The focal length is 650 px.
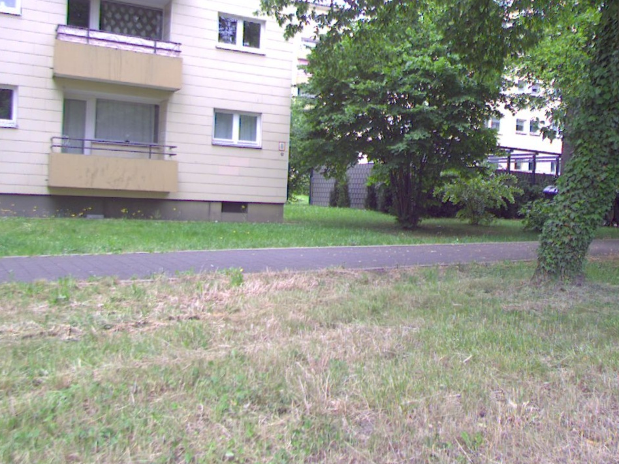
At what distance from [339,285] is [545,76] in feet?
24.3

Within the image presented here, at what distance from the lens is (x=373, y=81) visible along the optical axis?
619 inches

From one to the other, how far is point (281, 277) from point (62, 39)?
10.6m

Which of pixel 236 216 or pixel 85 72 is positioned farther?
pixel 236 216

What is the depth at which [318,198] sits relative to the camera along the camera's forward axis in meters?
29.5

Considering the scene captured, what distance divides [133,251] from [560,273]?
21.1ft

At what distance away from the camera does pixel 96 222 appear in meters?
15.2

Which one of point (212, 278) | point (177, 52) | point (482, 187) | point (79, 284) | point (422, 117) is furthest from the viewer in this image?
point (482, 187)

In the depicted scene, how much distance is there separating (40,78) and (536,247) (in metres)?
13.4

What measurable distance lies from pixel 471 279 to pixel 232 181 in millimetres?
11480

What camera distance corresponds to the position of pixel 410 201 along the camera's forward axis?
18.7 meters

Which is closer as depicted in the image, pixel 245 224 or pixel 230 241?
pixel 230 241

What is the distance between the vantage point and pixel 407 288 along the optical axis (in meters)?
7.39

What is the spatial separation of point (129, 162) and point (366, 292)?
36.9 feet

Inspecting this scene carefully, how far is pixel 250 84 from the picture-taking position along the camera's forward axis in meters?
18.7

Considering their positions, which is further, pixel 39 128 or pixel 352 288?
pixel 39 128

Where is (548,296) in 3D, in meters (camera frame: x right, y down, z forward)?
(2.70, 0.70, 7.17)

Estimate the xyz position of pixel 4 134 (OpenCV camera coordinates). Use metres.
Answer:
(-7.36, -2.31, 16.25)

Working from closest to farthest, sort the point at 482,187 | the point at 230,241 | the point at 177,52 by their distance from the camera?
the point at 230,241
the point at 177,52
the point at 482,187

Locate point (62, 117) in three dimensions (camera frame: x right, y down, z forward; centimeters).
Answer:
(-655, -296, 1771)

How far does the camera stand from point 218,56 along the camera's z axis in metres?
18.3

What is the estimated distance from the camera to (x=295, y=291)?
692cm

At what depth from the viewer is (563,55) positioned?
38.6 feet
